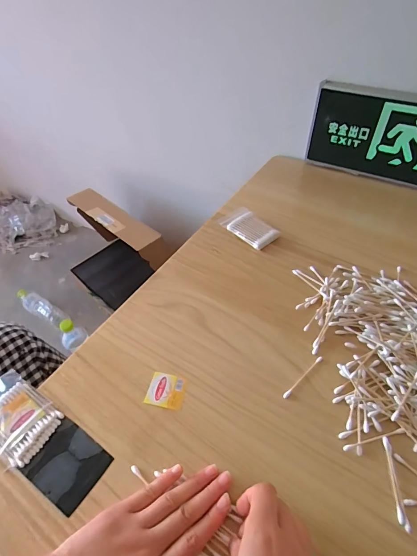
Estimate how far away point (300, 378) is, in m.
0.384
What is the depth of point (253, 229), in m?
0.549
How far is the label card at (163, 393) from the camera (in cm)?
38.4
